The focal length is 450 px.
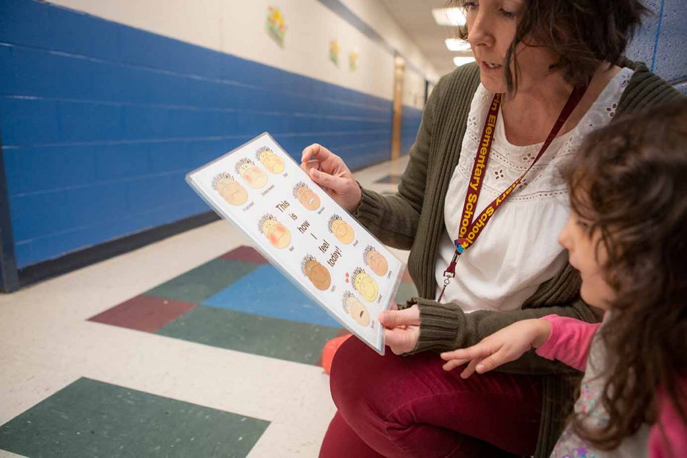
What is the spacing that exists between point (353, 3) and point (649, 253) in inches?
236

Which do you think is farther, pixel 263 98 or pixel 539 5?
pixel 263 98

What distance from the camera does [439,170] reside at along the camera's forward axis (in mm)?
930

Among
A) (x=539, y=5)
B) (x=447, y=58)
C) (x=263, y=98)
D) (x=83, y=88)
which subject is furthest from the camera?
(x=447, y=58)

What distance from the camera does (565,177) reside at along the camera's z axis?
57cm

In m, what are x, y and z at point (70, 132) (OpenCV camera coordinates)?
(-1.23, -0.44, 2.03)

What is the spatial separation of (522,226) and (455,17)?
3.61 feet

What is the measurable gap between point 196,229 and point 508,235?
2581mm

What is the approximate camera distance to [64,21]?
1932 mm

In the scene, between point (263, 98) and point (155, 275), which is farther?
point (263, 98)

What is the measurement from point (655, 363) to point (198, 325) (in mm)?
1461

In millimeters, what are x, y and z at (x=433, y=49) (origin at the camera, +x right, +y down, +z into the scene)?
(2236, -4455, 11148)

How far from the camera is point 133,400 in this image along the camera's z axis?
47.5 inches

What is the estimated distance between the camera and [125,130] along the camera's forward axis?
2.33 metres

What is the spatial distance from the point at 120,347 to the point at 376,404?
3.49ft

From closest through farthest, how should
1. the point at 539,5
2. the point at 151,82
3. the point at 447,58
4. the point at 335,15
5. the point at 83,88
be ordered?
the point at 539,5
the point at 83,88
the point at 151,82
the point at 335,15
the point at 447,58

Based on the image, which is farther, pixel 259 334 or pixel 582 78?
pixel 259 334

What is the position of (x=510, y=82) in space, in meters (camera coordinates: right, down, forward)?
(0.28, -0.24, 0.75)

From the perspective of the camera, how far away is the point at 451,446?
2.54 feet

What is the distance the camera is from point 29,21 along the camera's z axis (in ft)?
5.90

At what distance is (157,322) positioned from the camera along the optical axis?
5.40 ft

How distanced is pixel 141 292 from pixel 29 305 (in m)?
0.39

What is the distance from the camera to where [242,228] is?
608 mm
